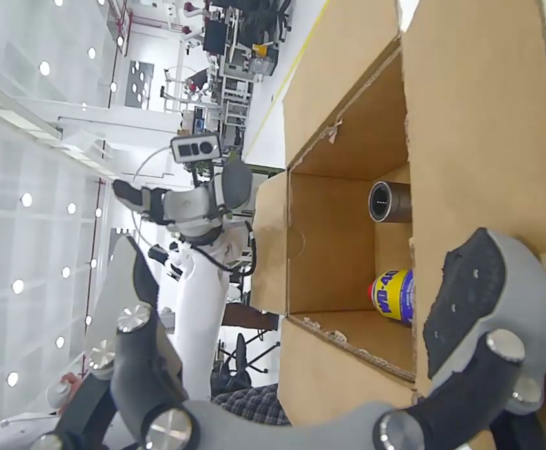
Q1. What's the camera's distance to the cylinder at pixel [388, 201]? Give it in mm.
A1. 362

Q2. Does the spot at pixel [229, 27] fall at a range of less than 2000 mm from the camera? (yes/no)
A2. No.

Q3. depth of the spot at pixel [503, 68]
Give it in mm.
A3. 115

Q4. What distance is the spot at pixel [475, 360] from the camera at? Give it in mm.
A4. 64

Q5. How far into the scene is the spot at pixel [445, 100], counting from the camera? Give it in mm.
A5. 153

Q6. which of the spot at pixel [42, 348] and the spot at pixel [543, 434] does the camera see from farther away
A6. spot at pixel [42, 348]

